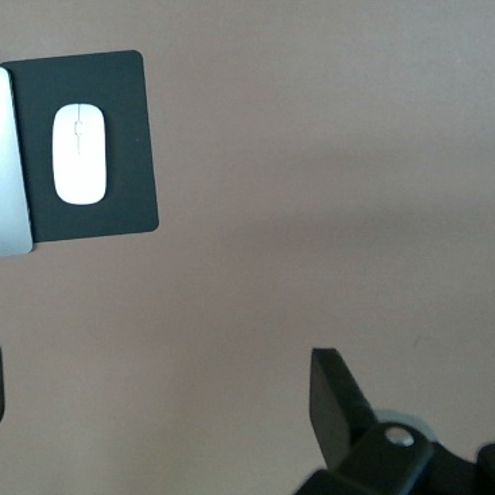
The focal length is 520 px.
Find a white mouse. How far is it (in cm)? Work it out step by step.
Pixel: (78, 124)
Edges: (79, 104), (79, 204)
Size in the image = 204 - 104 = 100 px
True size ~ 11.1 cm
Distance = focal length * true size / size in the image = 520 * 11.1 / 100 = 57.7 cm
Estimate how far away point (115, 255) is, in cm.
61.3
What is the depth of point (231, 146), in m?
0.604
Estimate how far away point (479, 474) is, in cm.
9.7
